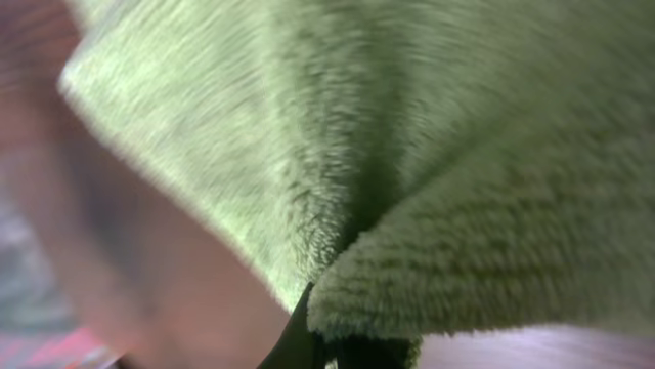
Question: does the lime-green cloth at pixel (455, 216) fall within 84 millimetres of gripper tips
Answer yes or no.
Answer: Yes.

